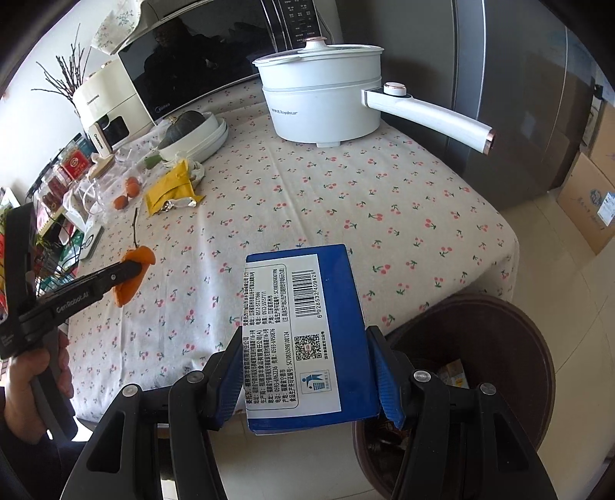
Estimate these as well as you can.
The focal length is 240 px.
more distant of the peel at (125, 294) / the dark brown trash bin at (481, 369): The dark brown trash bin
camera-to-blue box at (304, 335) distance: 0.10 m
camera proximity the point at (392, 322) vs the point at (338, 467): The point at (392, 322)
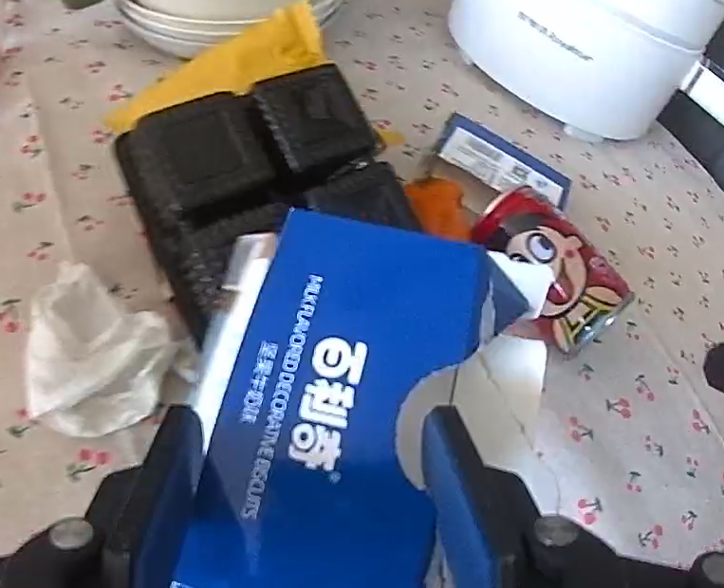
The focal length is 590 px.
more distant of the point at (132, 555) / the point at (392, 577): The point at (392, 577)
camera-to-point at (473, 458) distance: 0.09 m
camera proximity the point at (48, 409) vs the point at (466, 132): The point at (48, 409)
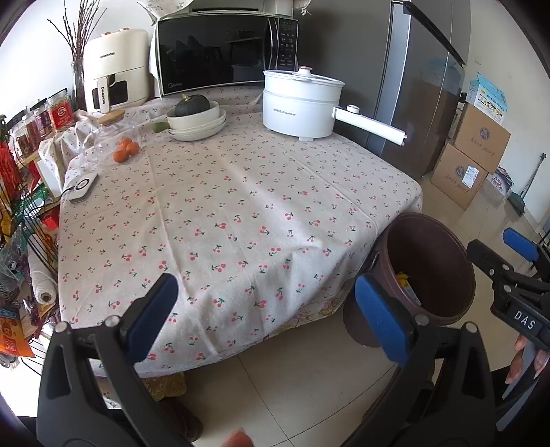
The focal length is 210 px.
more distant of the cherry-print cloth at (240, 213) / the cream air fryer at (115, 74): The cream air fryer
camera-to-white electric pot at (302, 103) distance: 0.48 m
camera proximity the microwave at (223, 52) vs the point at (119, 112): The point at (119, 112)
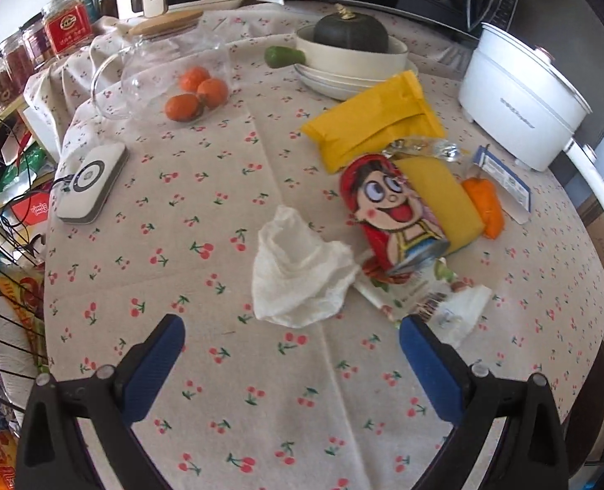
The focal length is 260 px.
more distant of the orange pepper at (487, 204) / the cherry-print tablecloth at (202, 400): The orange pepper
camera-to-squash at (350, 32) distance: 0.22 m
